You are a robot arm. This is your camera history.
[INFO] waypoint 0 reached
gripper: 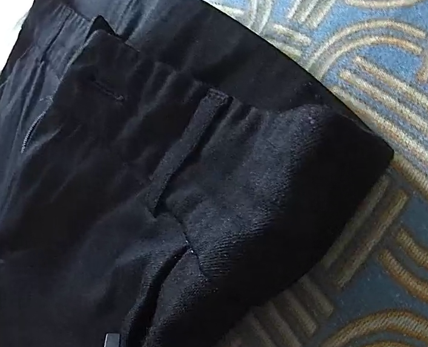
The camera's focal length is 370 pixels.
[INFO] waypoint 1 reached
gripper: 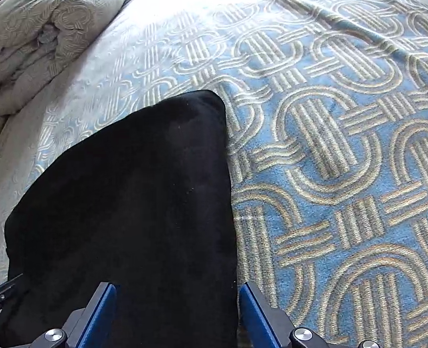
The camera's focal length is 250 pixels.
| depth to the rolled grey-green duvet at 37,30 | 0.473 m |
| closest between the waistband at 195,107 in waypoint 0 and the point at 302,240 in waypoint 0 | The point at 302,240 in waypoint 0 |
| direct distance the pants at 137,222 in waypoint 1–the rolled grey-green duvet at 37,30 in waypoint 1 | 0.690 m |
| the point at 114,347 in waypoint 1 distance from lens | 0.121 m |
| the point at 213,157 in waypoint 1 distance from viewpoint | 0.166 m |
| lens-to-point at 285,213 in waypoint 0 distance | 0.095 m |
